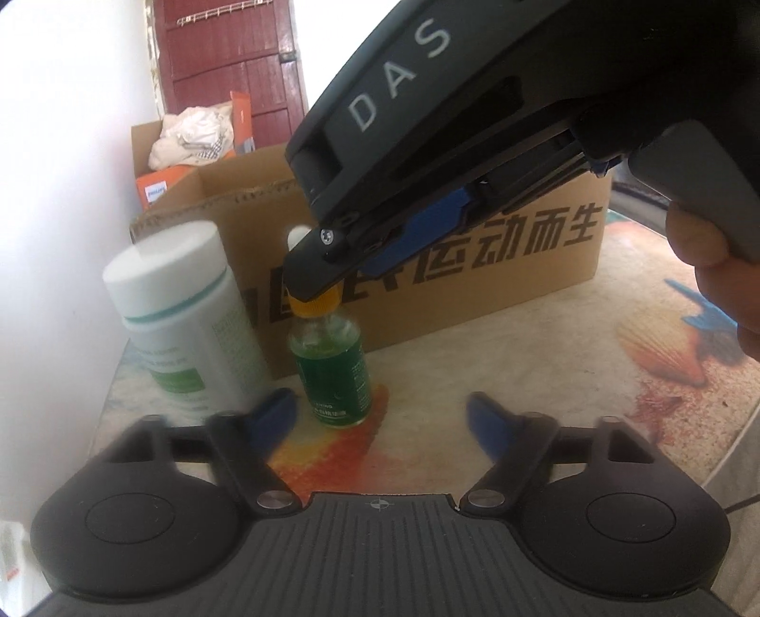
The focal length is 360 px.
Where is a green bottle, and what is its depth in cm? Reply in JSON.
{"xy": [326, 339], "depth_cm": 13.9}
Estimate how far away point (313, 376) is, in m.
0.146
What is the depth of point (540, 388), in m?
0.172
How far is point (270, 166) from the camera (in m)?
0.317
